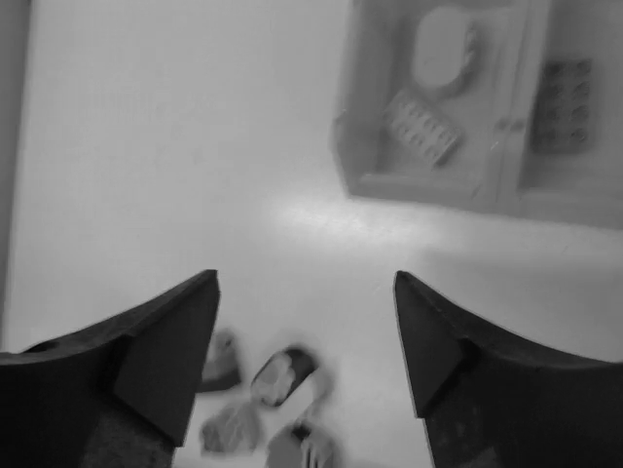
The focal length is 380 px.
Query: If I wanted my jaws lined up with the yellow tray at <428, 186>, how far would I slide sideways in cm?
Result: right by 8.9 cm
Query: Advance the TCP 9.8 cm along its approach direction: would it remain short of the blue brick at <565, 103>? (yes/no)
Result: yes
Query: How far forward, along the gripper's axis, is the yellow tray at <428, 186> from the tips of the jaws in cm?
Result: 13.6 cm
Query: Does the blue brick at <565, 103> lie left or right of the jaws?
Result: right
